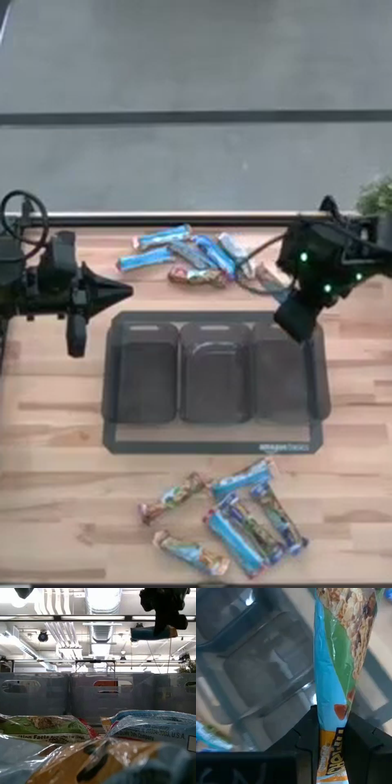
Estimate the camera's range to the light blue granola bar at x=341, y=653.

73 mm

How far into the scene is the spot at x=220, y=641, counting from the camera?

325 mm

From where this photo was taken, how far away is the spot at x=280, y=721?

336 mm

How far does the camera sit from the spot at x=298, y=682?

323 mm

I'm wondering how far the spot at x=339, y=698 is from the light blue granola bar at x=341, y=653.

20 mm

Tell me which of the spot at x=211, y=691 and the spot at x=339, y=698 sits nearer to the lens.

the spot at x=339, y=698

